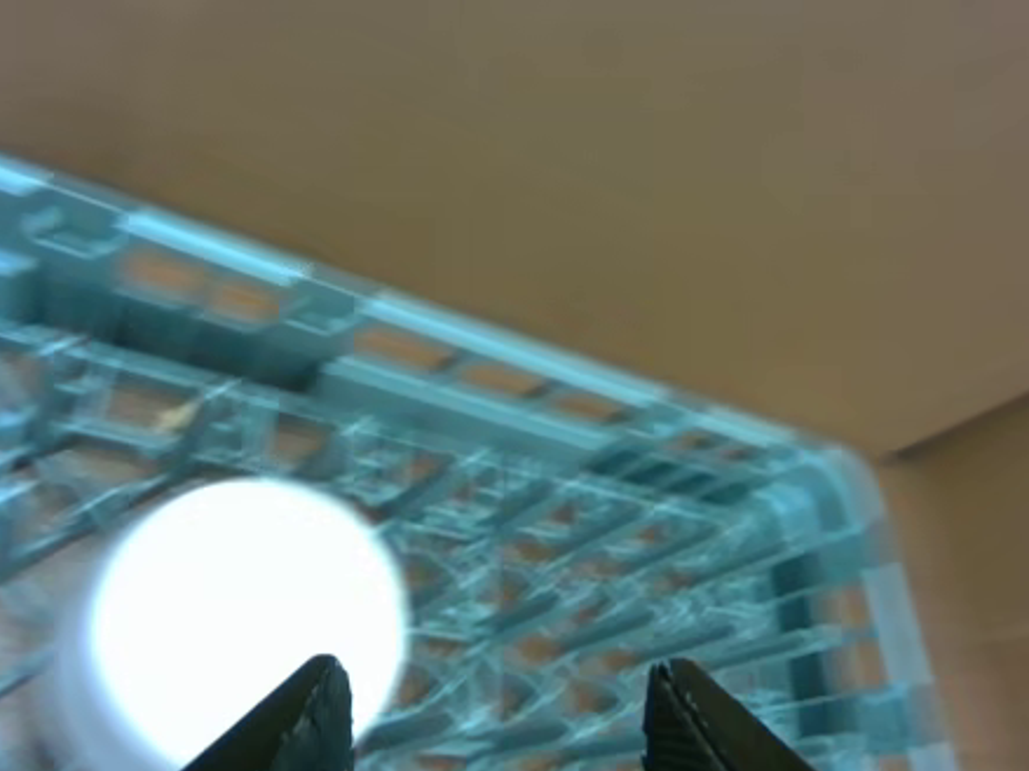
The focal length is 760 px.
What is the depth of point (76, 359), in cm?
32.1
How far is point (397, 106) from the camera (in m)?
0.35
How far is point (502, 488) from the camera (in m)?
0.41
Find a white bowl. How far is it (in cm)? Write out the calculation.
Pixel: (242, 622)
Endpoints: (45, 690), (397, 567)
Size in pixels = sqrt((397 - 45)^2 + (690 - 567)^2) = 373 px
Real size ≈ 11.7 cm
Distance from the camera = focal length * real size / size in pixels = 760 * 11.7 / 373 = 23.8 cm
